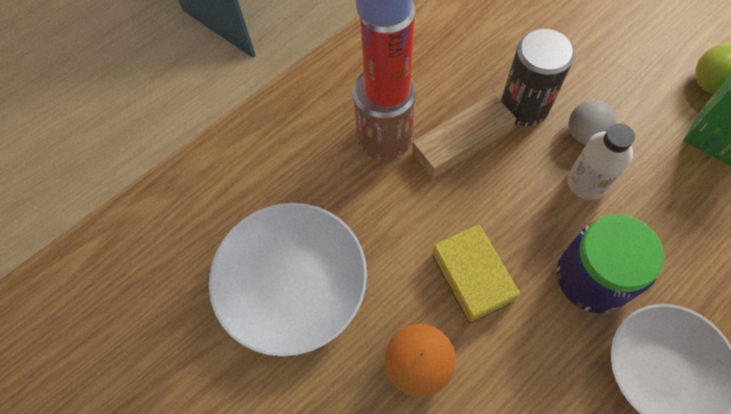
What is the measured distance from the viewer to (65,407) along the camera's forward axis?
2.127ft

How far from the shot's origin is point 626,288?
0.583 m

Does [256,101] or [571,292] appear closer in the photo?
[571,292]

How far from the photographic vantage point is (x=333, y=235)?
700 mm

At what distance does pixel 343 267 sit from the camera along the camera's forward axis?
2.264 ft

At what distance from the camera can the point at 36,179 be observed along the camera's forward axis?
5.952 ft

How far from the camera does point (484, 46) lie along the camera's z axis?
829 millimetres

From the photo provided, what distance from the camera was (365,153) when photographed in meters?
0.758

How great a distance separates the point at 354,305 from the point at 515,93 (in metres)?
0.329

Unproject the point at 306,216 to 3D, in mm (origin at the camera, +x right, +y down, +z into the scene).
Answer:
(-72, 11, 704)

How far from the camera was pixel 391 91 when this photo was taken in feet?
2.069

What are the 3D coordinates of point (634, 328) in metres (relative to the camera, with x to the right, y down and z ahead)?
(0.300, 0.135, 0.645)

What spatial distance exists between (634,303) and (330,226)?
14.42 inches

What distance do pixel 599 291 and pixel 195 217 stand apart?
48.6 centimetres

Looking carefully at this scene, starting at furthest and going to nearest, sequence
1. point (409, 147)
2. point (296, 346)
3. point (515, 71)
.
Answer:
1. point (409, 147)
2. point (515, 71)
3. point (296, 346)

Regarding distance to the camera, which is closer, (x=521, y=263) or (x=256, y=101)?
(x=521, y=263)

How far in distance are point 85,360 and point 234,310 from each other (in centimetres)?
18.1
